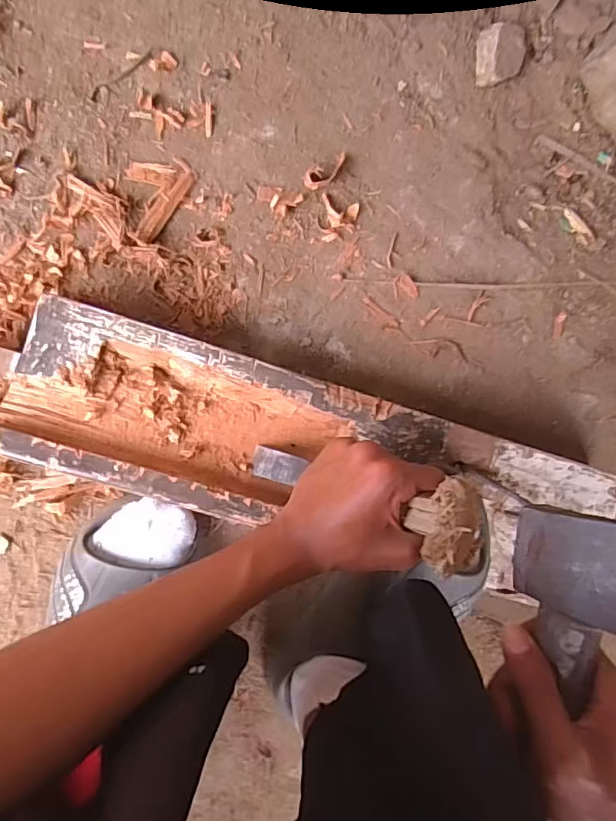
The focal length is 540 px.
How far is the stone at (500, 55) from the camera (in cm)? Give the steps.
Opposite edges: (497, 22), (497, 85)
Actual size ~ 6.2 cm
Size in the image = 85 - 22 = 63 px
Distance = focal length * actual size / size in the image = 540 * 6.2 / 63 = 53.1 cm
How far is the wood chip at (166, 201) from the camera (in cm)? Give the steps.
Opposite edges: (188, 165), (143, 243)
Actual size ~ 8.2 cm
Size in the image = sqrt((188 - 143)**2 + (243 - 165)**2) = 90 px
Distance = focal length * actual size / size in the image = 540 * 8.2 / 90 = 49.2 cm
